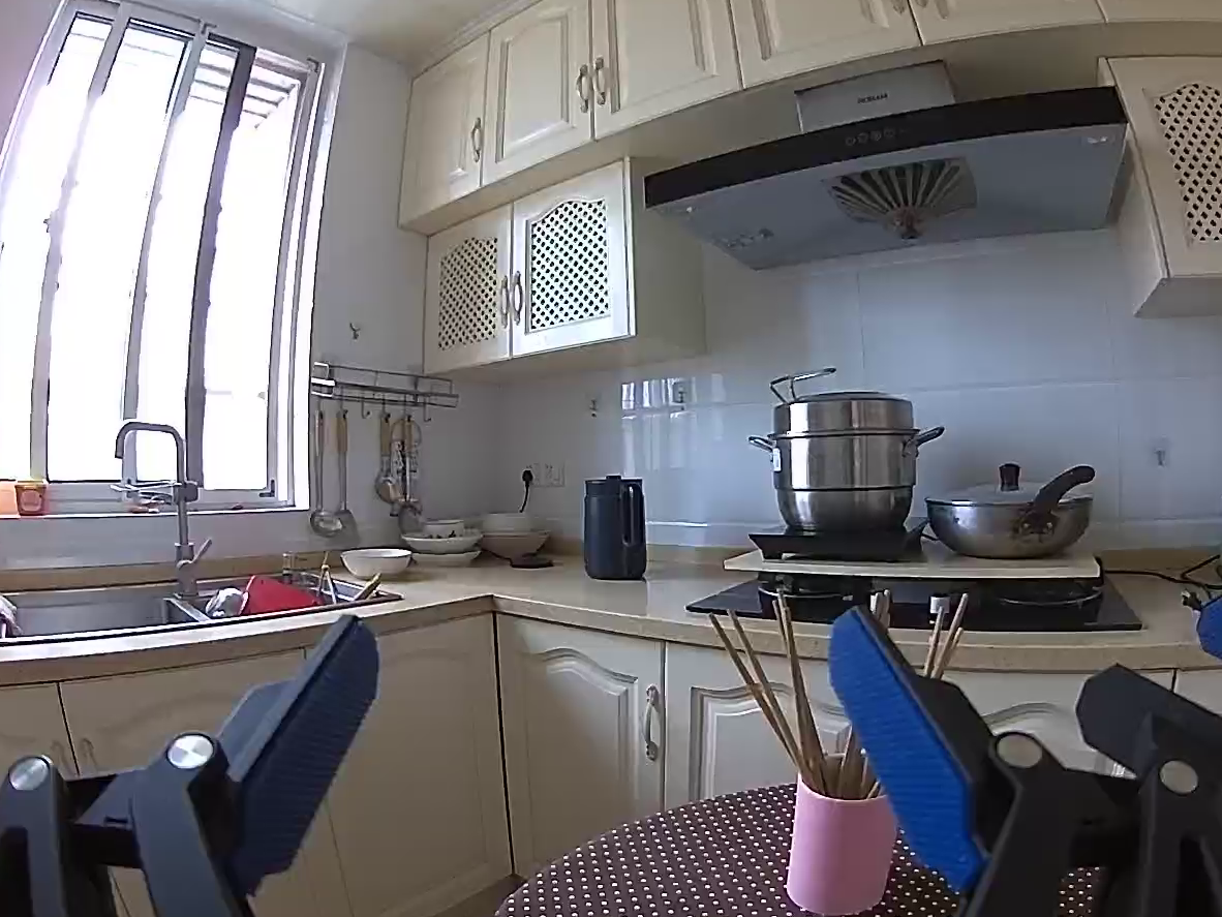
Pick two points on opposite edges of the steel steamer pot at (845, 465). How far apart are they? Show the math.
Real span ~ 26.5 cm
Edges: (809, 533), (863, 390)
Span in the image = sqrt((863 - 809)**2 + (533 - 390)**2) = 153 px
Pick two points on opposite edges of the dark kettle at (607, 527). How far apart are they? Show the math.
Real span ~ 13.9 cm
Edges: (582, 527), (645, 527)
Span in the image = 645 - 582 = 63 px
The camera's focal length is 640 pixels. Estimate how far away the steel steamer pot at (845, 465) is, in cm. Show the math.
Depth = focal length * real span / span in the image = 640 * 26.5 / 153 = 110.8 cm
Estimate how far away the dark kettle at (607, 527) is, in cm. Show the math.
Depth = focal length * real span / span in the image = 640 * 13.9 / 63 = 141.2 cm
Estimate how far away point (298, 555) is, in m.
1.42
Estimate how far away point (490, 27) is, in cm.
151.8
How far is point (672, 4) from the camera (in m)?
1.15
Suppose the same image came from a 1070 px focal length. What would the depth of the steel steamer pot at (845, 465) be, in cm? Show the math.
Depth = focal length * real span / span in the image = 1070 * 26.5 / 153 = 185.3 cm
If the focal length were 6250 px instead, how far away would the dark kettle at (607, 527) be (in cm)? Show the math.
Depth = focal length * real span / span in the image = 6250 * 13.9 / 63 = 1379.0 cm
